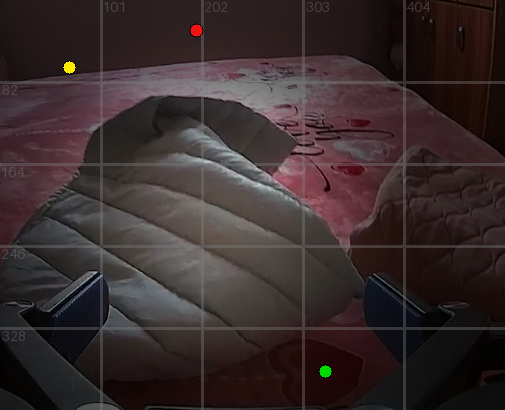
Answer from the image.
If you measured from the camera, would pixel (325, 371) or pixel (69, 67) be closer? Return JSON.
{"result": "pixel (325, 371)"}
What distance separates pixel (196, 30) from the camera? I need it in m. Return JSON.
{"result_m": 2.36}
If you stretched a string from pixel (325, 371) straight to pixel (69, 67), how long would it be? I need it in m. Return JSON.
{"result_m": 2.48}
